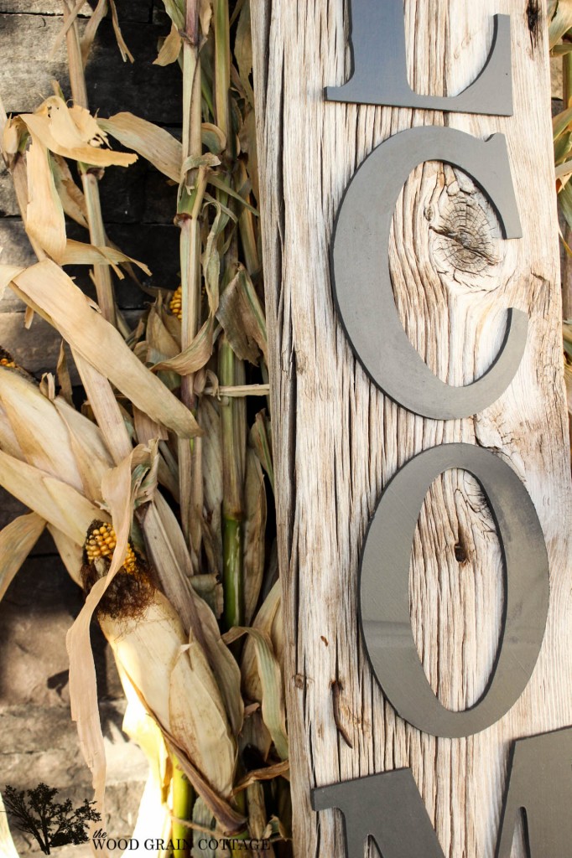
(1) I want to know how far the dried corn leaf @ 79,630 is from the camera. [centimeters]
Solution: I'd say 65.0 centimeters.
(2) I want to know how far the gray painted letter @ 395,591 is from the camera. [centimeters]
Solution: I'd say 64.2 centimeters.
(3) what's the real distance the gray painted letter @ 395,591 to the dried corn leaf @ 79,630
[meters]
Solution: Around 0.220 meters, point to point.
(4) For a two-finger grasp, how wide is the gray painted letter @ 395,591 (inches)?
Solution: About 5.2 inches across.
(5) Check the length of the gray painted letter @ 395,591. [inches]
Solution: Approximately 8.0 inches.
